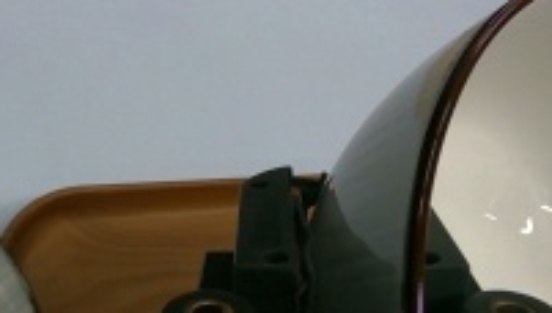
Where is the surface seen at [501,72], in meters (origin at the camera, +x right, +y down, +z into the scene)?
(0.056, -0.021, 0.151)

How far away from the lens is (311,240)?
0.326 feet

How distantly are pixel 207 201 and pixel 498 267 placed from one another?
4.73 inches

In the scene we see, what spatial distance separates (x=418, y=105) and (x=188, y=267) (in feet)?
0.51

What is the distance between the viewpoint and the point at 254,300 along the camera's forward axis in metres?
0.08

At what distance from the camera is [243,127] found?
0.29 meters

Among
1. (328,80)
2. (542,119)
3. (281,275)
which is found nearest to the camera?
(281,275)

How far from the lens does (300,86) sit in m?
0.33

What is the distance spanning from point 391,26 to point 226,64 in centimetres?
15.0

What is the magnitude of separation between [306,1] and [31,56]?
0.18m

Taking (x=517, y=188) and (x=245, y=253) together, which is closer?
(x=245, y=253)

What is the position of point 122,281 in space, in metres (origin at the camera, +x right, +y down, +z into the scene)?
(-0.055, 0.045, 0.211)

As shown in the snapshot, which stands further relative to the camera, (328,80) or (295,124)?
(328,80)

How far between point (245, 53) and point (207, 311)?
260 mm

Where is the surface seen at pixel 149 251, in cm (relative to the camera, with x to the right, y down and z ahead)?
(-4.8, 3.6, 22.4)

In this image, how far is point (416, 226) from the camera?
7.8 centimetres

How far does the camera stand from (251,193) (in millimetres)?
111

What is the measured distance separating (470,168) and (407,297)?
0.340 ft

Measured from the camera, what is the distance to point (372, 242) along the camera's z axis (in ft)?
0.28

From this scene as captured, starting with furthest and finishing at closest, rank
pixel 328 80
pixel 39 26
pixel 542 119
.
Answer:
pixel 328 80 > pixel 39 26 > pixel 542 119

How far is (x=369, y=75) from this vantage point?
36.5 cm

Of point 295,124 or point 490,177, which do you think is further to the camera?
point 295,124

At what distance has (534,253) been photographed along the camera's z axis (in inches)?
6.85
